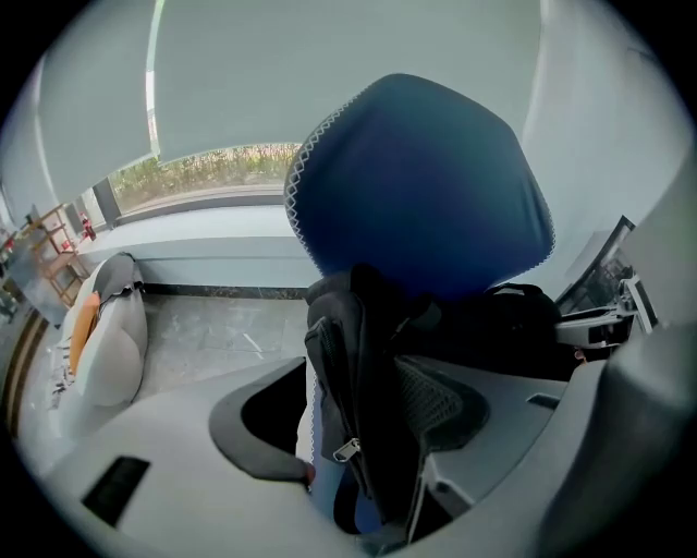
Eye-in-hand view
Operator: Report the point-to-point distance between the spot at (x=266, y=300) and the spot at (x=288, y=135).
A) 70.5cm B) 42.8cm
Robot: A
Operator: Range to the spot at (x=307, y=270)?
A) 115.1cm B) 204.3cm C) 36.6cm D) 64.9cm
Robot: D
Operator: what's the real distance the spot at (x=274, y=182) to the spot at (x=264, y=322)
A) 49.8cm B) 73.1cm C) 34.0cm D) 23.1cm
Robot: B
